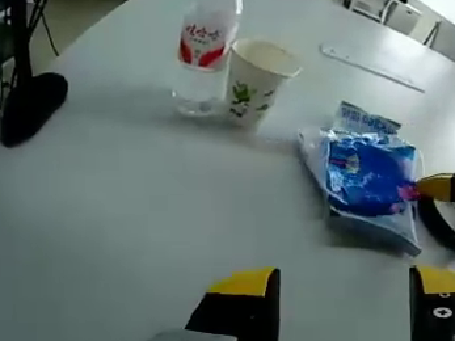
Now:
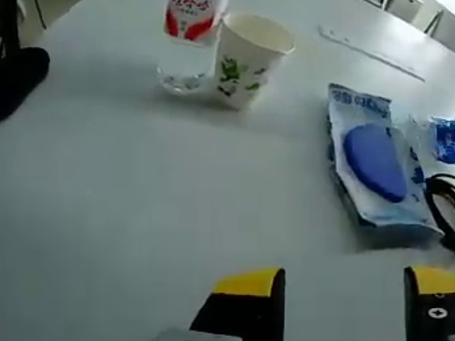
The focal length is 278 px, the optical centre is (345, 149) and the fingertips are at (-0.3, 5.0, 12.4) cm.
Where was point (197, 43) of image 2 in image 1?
[209, 70]
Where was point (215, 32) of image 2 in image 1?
[225, 59]
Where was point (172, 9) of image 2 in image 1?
[185, 39]
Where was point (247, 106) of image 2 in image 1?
[256, 126]
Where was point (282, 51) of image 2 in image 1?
[289, 75]
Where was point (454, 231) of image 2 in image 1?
out of view
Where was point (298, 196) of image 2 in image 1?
[305, 208]
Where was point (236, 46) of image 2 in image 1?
[246, 71]
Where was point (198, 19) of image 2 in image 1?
[210, 47]
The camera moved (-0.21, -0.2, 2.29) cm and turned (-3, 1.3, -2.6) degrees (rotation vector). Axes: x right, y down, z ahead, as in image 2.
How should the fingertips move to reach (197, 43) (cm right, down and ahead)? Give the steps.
Match in image 1: (209, 70)
Lens distortion: too large to triangulate
Depth by eye ≈ 19.9 cm
Right of the camera ≈ -12.5 cm
Down from the camera ≈ -8.9 cm
Offset = (right, down, depth) − fingertips = (-12.5, -8.9, 19.9) − (-0.3, 5.0, 12.4) = (-12.2, -13.9, 7.5) cm
If I closed now, would that point be between the fingertips? no
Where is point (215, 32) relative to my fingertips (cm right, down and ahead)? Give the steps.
Match in image 1: (225, 59)
Lens distortion: too large to triangulate
Depth by eye ≈ 20.5 cm
Right of the camera ≈ -11.2 cm
Down from the camera ≈ -10.1 cm
Offset = (right, down, depth) − fingertips = (-11.2, -10.1, 20.5) − (-0.3, 5.0, 12.4) = (-10.9, -15.1, 8.1) cm
If I closed now, would that point be between the fingertips? no
